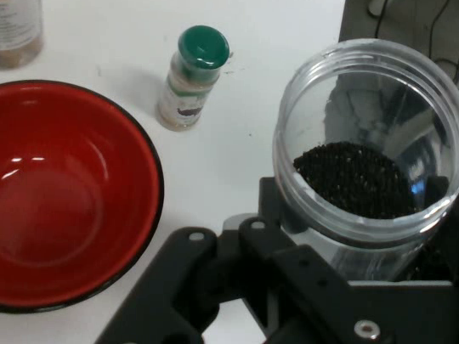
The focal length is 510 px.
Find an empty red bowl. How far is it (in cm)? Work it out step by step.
Location: (59, 195)
Opposite edges: (82, 88), (82, 300)
Size in the image = 300 - 88 = 212 px
True size ≈ 14.4 cm
Distance = focal length × true size / size in the image = 510 × 14.4 / 212 = 34.6 cm
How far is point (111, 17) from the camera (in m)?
0.46
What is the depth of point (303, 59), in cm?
51.8
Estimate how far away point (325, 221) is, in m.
0.16
